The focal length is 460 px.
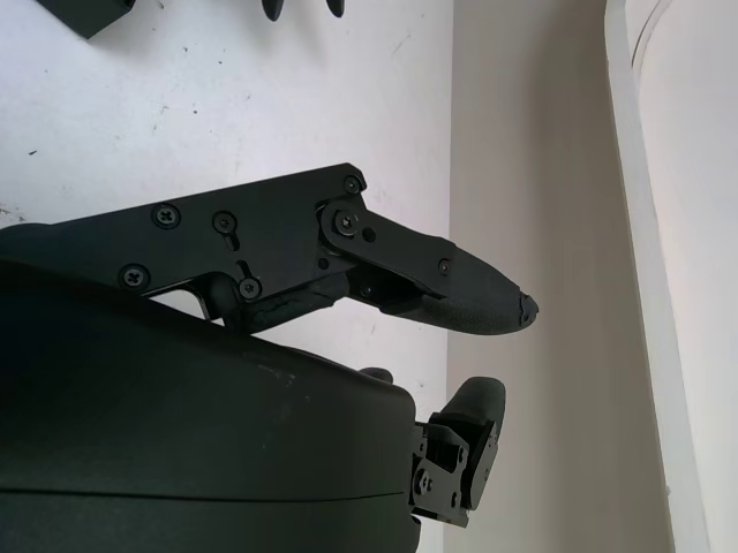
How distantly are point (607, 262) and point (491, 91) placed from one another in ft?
1.073

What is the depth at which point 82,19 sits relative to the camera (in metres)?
0.217

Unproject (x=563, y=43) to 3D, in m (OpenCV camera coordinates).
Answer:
(0.280, -0.357, 0.684)

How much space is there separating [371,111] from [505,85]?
1.040 ft

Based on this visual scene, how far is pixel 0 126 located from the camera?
0.203 meters

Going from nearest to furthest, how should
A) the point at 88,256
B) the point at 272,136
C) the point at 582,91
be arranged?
the point at 88,256 → the point at 272,136 → the point at 582,91

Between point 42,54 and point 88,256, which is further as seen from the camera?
point 42,54

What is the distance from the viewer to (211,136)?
0.987 ft

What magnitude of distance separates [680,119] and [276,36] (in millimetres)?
619

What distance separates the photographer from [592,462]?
52.2cm

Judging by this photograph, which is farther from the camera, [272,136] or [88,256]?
[272,136]

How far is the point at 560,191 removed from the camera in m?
0.635

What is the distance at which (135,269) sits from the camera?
0.069 meters

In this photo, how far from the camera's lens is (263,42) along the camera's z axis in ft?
1.156

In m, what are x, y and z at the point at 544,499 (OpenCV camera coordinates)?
(0.196, 0.263, 0.532)

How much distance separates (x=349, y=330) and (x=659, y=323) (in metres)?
0.338

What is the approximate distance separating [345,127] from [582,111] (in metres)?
0.393

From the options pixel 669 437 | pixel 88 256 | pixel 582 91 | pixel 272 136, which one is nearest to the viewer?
pixel 88 256

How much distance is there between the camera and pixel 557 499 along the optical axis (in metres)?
0.526

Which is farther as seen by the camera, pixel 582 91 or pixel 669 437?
pixel 582 91

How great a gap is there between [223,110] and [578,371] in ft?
1.618

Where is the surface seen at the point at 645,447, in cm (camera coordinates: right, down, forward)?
(29.5, 18.9, 49.9)

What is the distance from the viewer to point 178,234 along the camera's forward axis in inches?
2.86
